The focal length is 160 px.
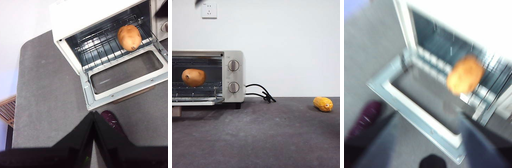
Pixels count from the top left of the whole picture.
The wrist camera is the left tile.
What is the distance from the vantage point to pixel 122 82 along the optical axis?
0.531 meters

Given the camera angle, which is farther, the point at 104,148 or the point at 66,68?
the point at 66,68

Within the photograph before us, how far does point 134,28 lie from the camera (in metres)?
0.485

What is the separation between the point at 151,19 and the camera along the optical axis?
46.1 cm

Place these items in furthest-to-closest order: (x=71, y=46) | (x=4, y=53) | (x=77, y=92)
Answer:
(x=4, y=53) → (x=77, y=92) → (x=71, y=46)

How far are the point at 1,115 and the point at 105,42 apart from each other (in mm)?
1118

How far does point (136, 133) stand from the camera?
431 mm

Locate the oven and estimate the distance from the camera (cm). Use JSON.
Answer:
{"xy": [84, 10], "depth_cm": 46.8}

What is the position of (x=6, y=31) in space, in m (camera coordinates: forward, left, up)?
(0.839, 0.392, 0.269)

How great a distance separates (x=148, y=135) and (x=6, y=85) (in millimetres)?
1011

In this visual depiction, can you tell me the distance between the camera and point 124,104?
48.8cm

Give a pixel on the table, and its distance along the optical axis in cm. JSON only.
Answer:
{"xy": [45, 91], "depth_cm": 65.1}

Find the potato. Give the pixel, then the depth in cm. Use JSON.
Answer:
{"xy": [129, 37], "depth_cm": 47.4}

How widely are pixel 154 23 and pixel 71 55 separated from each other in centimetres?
26.8

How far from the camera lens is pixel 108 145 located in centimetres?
7.8

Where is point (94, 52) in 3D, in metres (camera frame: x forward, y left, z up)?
(0.600, -0.040, 0.119)

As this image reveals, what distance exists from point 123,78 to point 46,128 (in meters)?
0.317

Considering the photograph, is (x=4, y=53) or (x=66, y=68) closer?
(x=66, y=68)

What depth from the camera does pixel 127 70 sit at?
0.549 m

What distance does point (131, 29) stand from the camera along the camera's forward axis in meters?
0.479
